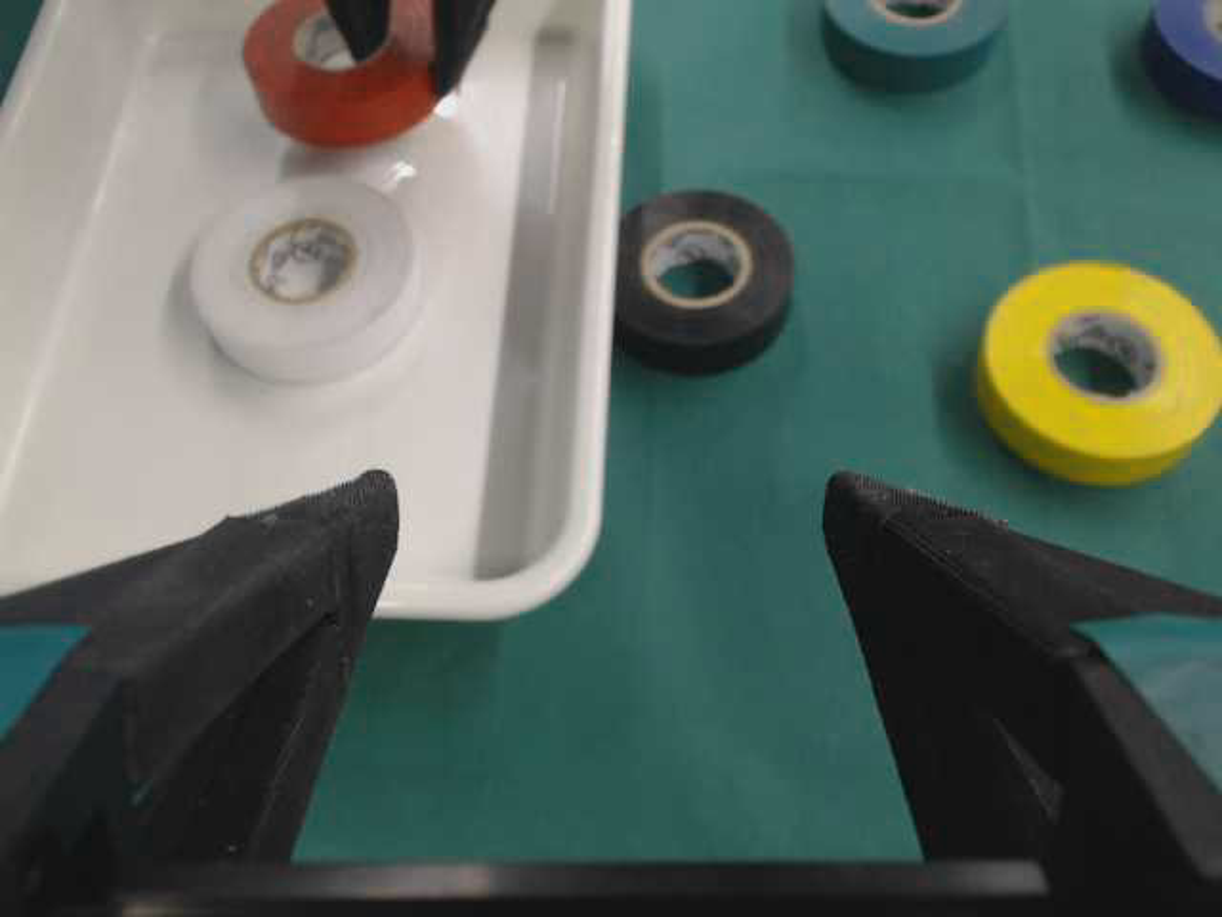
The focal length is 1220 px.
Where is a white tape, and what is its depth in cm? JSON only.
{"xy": [306, 277], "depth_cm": 43.0}
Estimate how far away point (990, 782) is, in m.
0.126
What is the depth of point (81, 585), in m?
0.110
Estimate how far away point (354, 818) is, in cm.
34.5
